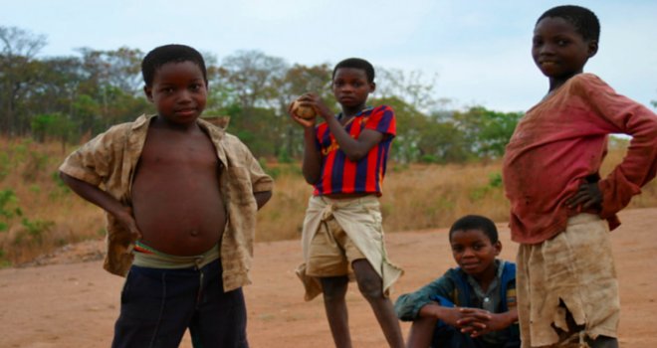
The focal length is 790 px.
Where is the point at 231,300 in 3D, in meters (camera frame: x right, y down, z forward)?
(-0.38, 0.50, 3.10)

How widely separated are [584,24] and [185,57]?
1.50 metres

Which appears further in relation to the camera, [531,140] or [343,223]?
[343,223]

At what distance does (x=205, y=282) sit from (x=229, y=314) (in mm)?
158

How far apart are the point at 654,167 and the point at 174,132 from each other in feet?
5.78

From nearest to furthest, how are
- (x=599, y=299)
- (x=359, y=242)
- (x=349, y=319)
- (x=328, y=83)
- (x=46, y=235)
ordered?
(x=599, y=299), (x=359, y=242), (x=349, y=319), (x=46, y=235), (x=328, y=83)

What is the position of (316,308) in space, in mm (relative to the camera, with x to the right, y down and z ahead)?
(-100, 1086, 6383)

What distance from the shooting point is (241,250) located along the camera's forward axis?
3.06 metres

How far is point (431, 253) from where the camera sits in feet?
30.6

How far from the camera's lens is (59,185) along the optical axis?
59.5ft

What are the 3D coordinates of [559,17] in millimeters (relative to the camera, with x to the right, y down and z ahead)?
(844, -572, 2893)

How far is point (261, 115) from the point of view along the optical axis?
103 feet

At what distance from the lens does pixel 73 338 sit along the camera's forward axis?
17.8 ft

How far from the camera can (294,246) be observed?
10648mm

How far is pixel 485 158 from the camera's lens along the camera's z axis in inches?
1165

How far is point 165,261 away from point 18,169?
17.8 metres

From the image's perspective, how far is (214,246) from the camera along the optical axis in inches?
121

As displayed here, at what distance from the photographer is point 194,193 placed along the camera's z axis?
9.90 feet

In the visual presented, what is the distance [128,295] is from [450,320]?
138 centimetres

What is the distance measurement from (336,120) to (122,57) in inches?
1239

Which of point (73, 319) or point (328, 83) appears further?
point (328, 83)

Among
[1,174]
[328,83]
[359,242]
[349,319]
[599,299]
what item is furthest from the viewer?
[328,83]

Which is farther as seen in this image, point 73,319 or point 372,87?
point 73,319
